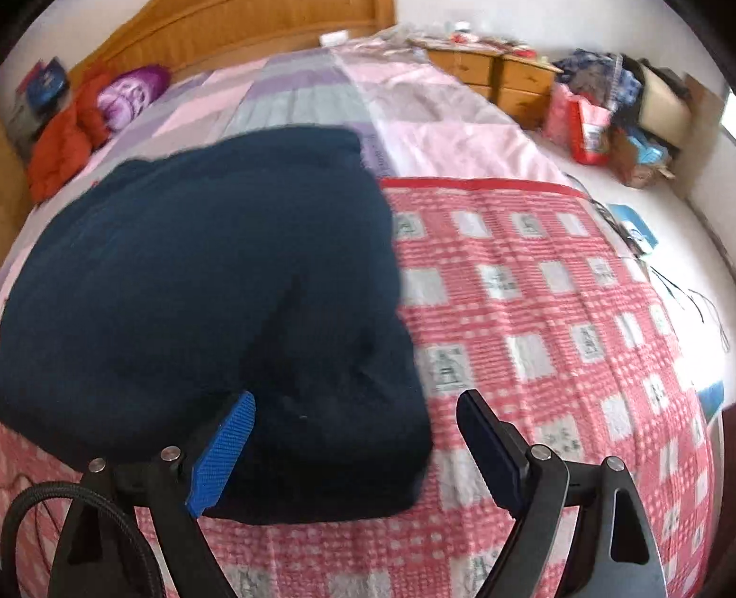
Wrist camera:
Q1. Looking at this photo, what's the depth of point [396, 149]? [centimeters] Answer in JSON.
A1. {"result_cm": 42.0}

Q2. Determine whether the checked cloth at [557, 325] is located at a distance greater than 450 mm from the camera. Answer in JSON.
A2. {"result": false}

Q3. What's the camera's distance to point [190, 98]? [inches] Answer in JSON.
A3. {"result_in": 32.3}

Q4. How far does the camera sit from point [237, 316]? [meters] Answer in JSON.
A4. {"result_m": 0.145}

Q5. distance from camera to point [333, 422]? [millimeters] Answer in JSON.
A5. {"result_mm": 122}

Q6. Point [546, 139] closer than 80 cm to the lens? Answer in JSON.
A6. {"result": false}

